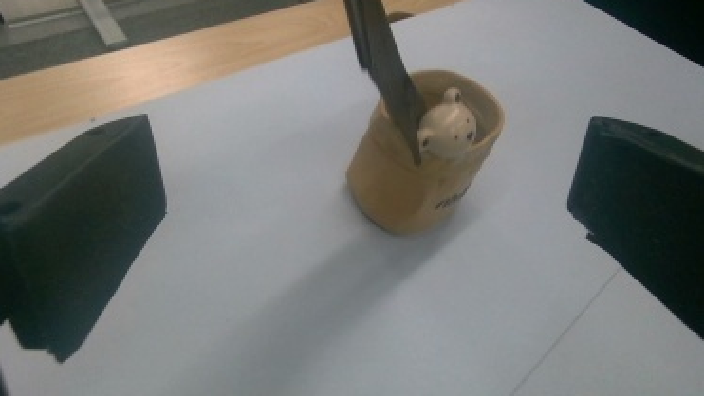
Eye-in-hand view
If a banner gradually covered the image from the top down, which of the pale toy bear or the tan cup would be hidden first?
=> the pale toy bear
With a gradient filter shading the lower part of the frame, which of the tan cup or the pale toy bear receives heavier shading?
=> the tan cup
